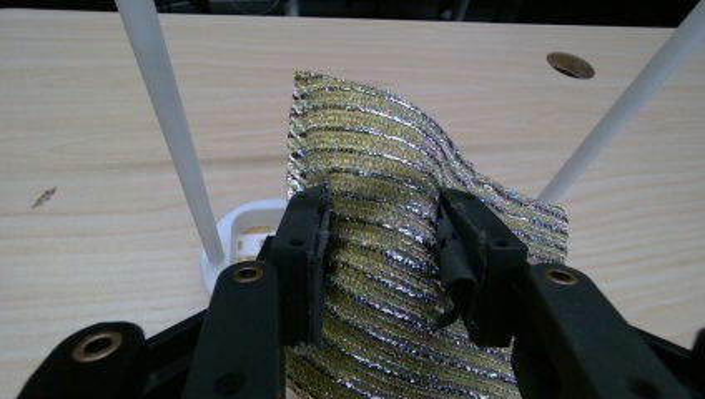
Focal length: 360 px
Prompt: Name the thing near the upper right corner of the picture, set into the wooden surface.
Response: It is a round hole in the wooden surface.

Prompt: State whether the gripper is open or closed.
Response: The gripper is open, with a gap between its two black jaws.

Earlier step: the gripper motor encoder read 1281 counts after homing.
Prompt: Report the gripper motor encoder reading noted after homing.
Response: 1281 counts

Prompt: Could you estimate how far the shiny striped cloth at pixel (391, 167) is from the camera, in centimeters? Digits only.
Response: 10.3

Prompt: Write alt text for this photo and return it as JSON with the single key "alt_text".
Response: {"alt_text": "Black gripper jaws on either side of a shiny gold and silver striped cloth above a pale wooden surface."}

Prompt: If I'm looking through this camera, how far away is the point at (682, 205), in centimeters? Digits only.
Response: 26.5

